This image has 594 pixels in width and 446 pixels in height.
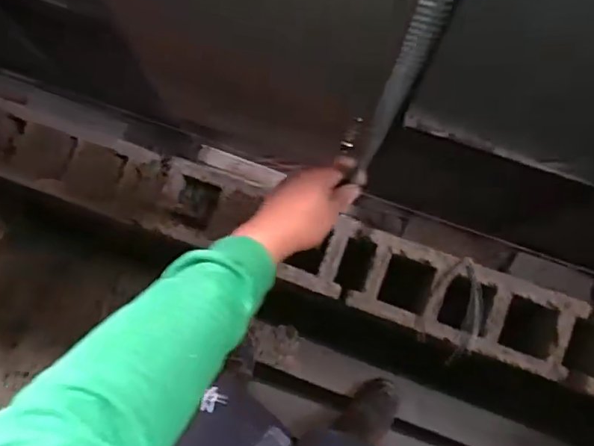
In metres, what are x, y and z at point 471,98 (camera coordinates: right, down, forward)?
(0.474, -0.340, 1.494)

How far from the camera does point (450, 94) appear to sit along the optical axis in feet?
4.95

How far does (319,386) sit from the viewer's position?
1.33 metres

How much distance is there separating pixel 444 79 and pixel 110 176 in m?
0.95

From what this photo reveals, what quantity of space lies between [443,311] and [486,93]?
0.76 m

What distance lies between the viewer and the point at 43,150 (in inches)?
40.32

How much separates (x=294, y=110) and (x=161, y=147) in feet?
2.46

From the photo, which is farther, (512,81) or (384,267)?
(512,81)

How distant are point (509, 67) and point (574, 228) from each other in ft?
2.43

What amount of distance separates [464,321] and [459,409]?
0.53 m

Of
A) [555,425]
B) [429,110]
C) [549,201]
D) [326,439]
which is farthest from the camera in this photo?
[549,201]

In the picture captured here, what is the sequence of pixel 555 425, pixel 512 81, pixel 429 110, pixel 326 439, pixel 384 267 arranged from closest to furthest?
pixel 326 439, pixel 384 267, pixel 555 425, pixel 512 81, pixel 429 110

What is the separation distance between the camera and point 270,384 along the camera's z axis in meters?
1.34

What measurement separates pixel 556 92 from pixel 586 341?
672 millimetres

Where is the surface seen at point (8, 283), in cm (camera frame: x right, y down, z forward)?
(-76.0, 16.0, 142.7)

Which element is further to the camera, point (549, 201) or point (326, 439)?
point (549, 201)

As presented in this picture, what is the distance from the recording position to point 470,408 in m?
1.36

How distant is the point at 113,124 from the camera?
2.57 metres

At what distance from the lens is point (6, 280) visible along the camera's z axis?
1425 millimetres

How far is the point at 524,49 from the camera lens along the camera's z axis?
4.327 ft

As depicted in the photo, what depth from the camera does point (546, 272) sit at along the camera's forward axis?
2.36 meters

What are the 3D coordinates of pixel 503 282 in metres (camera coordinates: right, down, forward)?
(0.351, 0.101, 0.934)

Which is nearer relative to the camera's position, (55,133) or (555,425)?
(55,133)
